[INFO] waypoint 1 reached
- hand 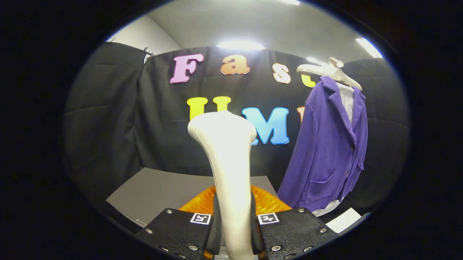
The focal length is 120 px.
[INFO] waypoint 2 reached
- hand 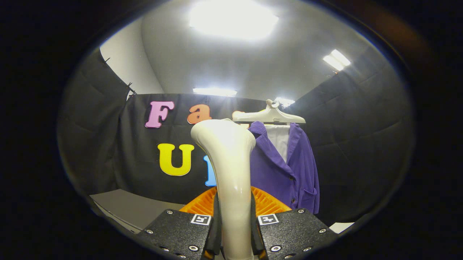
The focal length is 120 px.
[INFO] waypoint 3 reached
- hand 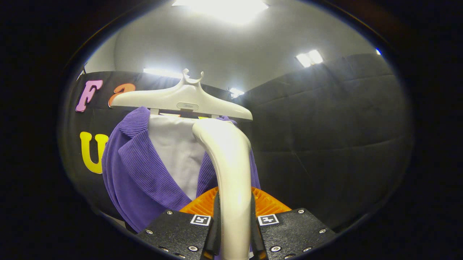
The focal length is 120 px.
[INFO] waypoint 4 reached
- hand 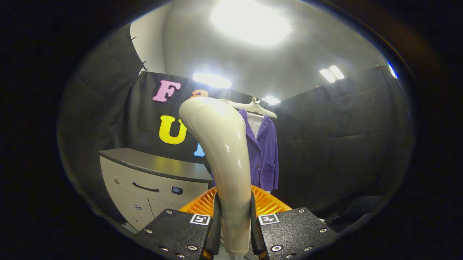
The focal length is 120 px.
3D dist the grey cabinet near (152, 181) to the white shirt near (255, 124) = 26.5 inches
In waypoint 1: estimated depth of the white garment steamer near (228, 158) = 4.6 inches
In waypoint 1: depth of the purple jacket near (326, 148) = 10.9 inches
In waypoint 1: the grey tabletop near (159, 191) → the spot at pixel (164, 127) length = 23.4 inches
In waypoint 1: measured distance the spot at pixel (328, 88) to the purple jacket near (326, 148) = 8.3 inches
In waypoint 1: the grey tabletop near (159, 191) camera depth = 10.9 inches
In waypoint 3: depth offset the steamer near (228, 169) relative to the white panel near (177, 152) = -3.6 inches
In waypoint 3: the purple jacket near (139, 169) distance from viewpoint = 5.1 inches
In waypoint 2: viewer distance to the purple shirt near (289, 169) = 15.2 inches
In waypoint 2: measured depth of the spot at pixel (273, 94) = 121.7 inches
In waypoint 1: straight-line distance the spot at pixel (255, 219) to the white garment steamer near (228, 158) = 2.8 inches
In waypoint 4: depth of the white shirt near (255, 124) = 29.8 inches
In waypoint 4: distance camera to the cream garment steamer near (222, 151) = 3.9 inches
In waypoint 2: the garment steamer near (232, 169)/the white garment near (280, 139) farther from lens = The white garment
